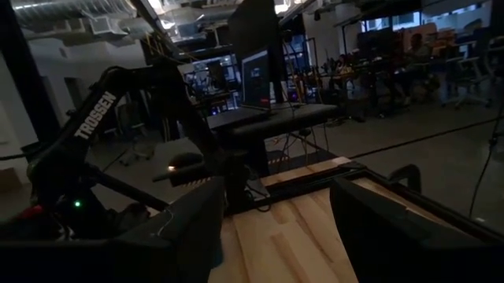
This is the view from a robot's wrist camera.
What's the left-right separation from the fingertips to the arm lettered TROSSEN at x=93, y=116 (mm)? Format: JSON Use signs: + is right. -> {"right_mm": -274}
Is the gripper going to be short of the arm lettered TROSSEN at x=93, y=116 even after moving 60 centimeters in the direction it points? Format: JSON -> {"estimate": false}
